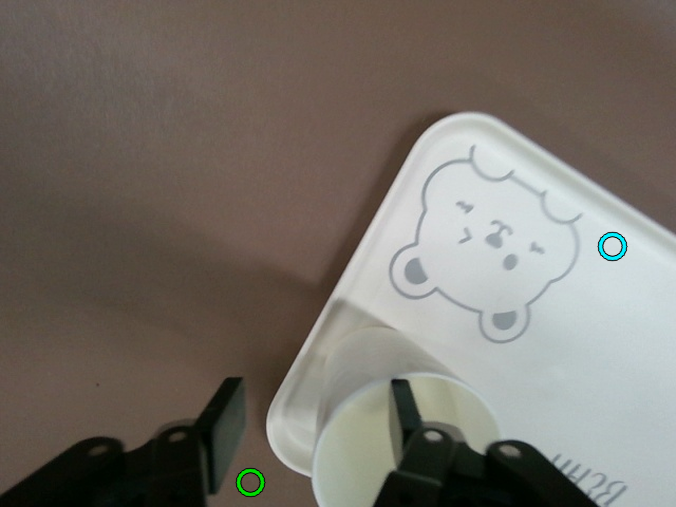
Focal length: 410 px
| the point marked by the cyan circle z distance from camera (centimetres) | 23.9 |
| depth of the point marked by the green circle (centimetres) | 24.4 |
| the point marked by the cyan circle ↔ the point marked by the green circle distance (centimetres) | 25.7 |
